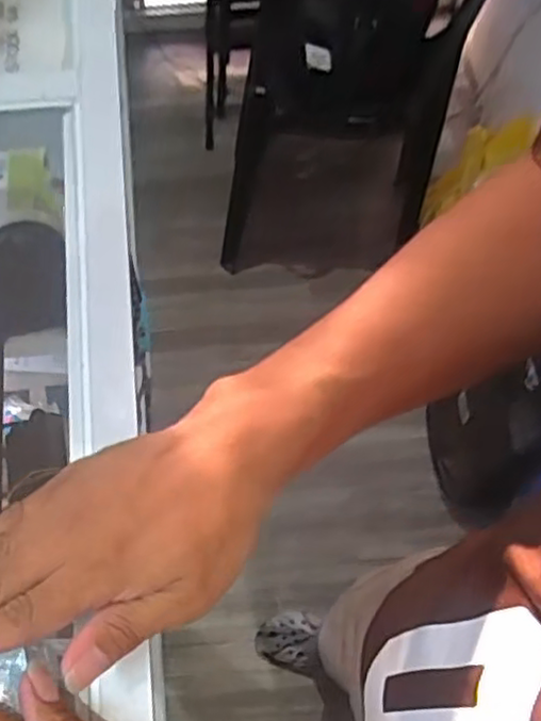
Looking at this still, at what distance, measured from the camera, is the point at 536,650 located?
29.2 cm

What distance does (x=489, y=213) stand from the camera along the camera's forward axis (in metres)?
0.40

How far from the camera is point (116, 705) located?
0.29 m

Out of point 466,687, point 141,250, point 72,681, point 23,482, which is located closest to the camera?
point 72,681

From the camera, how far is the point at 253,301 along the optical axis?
1855mm

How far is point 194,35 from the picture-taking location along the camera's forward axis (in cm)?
232.0

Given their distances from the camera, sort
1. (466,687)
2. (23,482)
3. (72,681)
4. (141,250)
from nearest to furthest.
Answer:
(72,681), (466,687), (23,482), (141,250)

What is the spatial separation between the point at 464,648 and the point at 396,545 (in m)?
1.20

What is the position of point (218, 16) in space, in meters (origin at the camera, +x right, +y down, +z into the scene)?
(-0.158, -0.780, 2.027)

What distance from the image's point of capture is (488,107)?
202.7 cm

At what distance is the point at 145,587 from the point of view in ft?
0.94

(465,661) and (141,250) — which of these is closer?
(465,661)

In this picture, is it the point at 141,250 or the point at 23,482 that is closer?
the point at 23,482

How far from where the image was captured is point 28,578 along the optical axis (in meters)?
0.28

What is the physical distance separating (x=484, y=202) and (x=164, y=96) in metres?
1.95

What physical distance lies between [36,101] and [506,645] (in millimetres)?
447

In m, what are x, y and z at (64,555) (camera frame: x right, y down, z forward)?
(-0.090, 0.085, 0.288)

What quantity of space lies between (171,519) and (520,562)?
0.16 metres

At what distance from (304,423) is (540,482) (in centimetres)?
99.9

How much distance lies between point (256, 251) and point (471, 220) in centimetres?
161.5

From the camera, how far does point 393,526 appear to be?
1.50 m

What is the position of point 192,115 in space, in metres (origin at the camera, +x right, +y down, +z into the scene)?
(-0.242, -0.619, 2.188)

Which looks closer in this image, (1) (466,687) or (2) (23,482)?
(1) (466,687)
